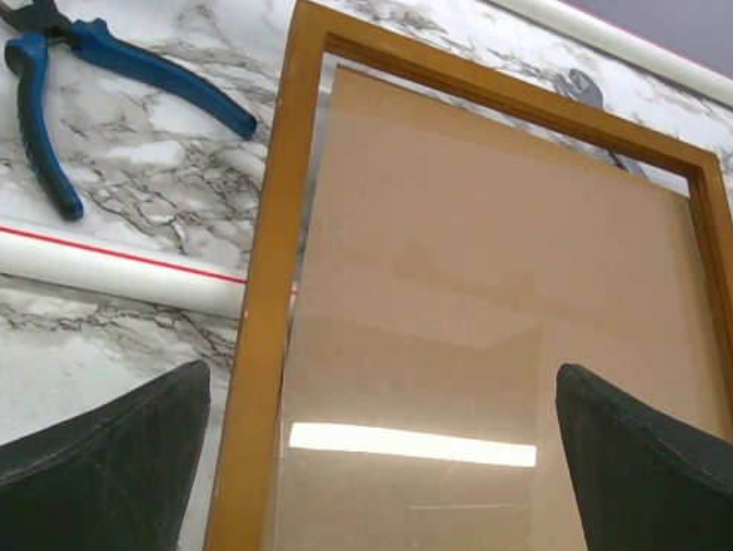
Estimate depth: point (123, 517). 4.2 inches.
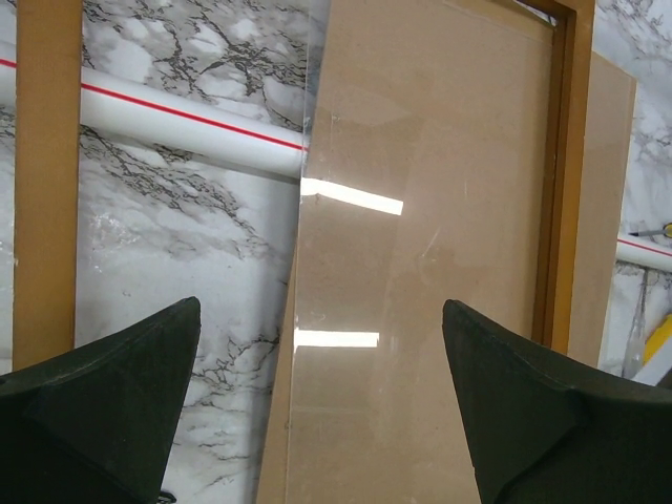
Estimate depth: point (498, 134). 11.3 inches.
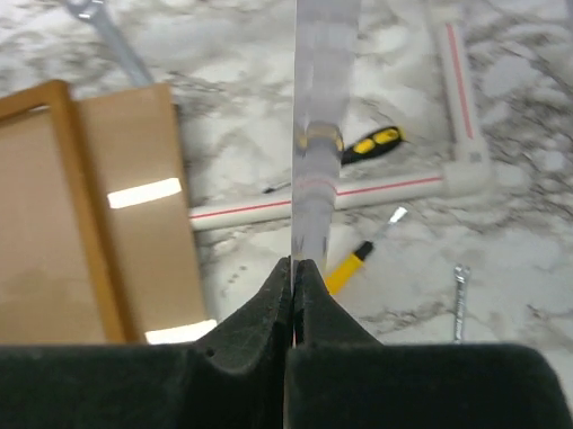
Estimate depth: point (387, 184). 16.7 inches.
